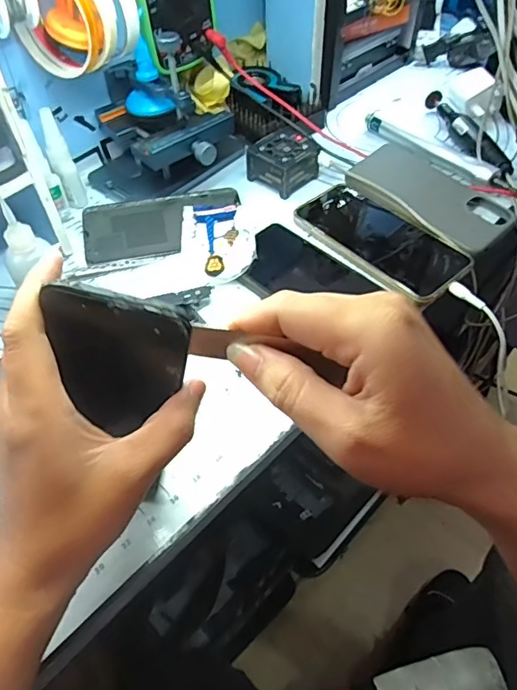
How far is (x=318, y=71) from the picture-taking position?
1.952ft

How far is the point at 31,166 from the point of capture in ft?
1.31

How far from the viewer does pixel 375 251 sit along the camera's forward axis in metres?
0.73

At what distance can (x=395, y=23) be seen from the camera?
0.66 meters

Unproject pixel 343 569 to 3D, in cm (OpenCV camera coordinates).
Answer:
(16.1, 42.3, 95.6)

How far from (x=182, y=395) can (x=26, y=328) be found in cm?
8.1

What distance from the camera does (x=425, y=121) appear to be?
626mm

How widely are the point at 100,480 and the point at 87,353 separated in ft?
0.24

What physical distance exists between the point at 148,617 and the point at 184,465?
47.5 centimetres

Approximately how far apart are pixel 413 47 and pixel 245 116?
0.30m

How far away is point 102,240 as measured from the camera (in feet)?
1.57

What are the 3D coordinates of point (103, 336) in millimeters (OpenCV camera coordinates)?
(-85, -5, 271)

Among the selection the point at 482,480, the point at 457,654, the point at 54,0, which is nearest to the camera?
the point at 482,480

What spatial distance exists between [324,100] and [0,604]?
605 mm

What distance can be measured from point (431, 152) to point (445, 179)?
5.3 centimetres

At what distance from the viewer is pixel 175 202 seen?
1.656 ft

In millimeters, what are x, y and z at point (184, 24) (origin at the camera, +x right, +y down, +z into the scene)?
(-74, -317, 490)

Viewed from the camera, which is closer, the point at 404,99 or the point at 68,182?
the point at 68,182

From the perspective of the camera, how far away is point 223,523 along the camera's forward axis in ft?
2.52

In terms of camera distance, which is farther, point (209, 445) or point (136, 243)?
point (136, 243)

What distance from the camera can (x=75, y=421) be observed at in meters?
0.23

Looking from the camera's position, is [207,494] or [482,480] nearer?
[482,480]

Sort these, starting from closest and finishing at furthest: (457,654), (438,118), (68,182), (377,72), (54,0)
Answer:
(54,0)
(68,182)
(457,654)
(438,118)
(377,72)
